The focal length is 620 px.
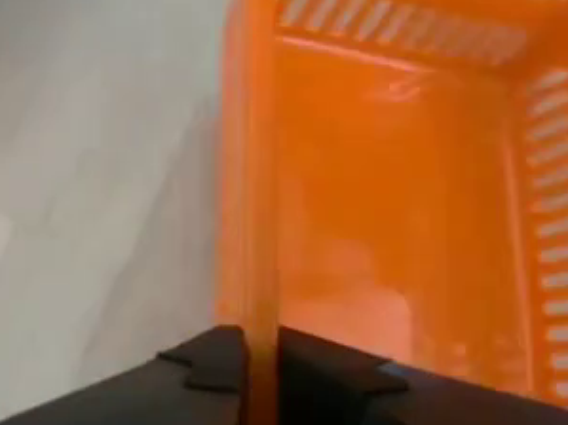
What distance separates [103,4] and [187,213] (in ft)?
0.188

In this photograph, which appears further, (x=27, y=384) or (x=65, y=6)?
(x=65, y=6)

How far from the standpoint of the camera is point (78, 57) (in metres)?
0.146

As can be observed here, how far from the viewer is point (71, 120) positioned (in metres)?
0.141

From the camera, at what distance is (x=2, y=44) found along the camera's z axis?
0.144m

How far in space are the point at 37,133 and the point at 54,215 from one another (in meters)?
0.020

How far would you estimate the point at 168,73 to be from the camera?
0.148 m

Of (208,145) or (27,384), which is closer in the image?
(27,384)

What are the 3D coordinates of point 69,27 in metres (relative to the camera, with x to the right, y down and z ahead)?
(-0.053, -0.045, 0.148)

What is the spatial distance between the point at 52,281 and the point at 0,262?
1.2 centimetres

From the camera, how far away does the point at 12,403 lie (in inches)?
4.78

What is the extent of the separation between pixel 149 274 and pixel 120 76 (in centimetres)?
4.9

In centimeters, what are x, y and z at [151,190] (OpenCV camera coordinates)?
(-3.1, -0.5, 14.0)

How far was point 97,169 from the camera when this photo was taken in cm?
13.9

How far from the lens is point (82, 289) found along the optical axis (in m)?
0.131

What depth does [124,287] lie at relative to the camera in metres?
0.133

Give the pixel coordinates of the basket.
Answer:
(496, 188)

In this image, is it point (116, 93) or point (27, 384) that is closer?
point (27, 384)
